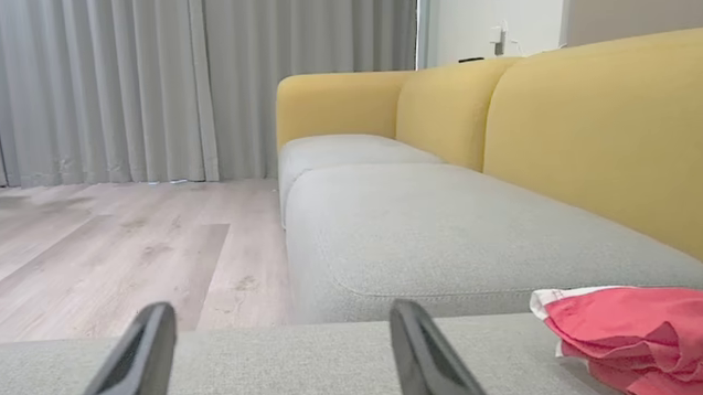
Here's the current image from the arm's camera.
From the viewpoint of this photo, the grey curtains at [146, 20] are 3.6 meters away.
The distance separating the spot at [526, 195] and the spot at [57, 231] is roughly 2.0 meters.
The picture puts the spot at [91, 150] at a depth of 3.6 meters.
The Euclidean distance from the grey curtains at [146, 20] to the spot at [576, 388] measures 3.7 meters.
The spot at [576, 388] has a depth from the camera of 0.4 meters.
